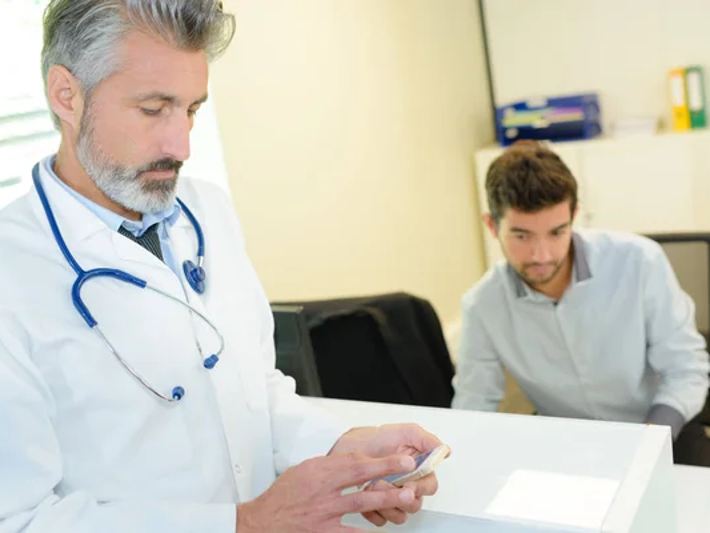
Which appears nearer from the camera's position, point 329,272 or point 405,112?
point 329,272

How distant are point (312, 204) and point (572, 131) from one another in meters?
1.59

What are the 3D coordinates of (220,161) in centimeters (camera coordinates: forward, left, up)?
(287, 43, 34)

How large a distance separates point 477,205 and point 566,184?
260 cm

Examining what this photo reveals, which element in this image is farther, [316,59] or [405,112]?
[405,112]

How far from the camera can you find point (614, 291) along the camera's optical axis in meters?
2.08

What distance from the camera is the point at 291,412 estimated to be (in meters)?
1.41

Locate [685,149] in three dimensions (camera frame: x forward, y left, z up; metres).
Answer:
(3.99, -1.46, 0.52)

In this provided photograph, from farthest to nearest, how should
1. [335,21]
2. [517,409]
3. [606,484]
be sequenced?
[335,21] → [517,409] → [606,484]

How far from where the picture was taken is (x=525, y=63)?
4.59 meters

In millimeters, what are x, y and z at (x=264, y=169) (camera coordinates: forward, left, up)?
(3059, 310, 330)

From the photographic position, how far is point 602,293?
82.3 inches

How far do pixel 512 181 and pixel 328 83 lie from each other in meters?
1.55

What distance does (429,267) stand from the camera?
13.7 feet

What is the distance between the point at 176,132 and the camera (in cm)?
122

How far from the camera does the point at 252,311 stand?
4.72 feet

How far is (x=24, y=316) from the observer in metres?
1.12

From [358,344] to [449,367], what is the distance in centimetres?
27

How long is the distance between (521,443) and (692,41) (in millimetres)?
3460

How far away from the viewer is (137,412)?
1.19 metres

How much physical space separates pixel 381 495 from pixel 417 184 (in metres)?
3.09

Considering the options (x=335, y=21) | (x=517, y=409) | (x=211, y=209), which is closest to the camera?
(x=211, y=209)

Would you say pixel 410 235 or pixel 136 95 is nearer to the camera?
pixel 136 95
